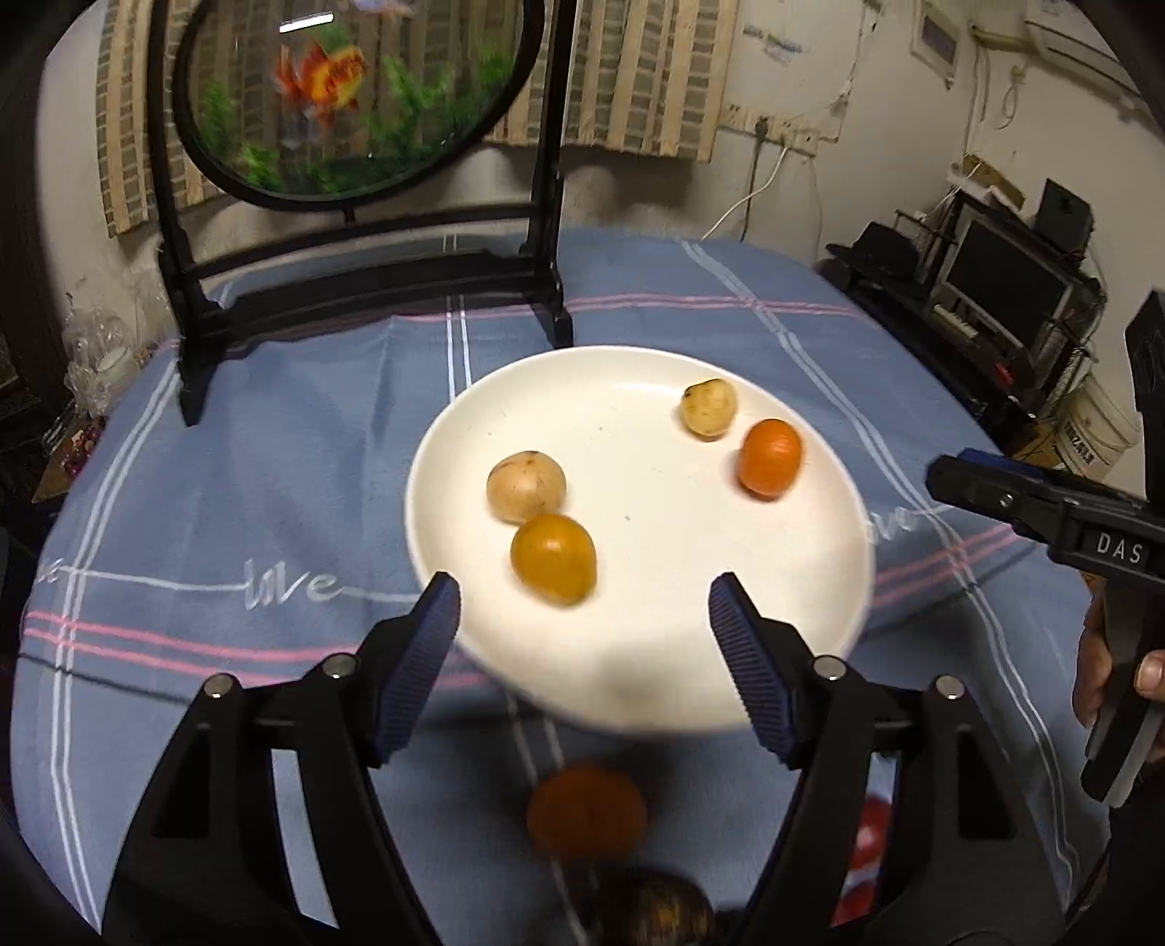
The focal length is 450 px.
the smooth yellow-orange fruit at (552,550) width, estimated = 42 millimetres
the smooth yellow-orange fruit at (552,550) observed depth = 185 millimetres
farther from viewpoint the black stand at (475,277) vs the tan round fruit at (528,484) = the black stand
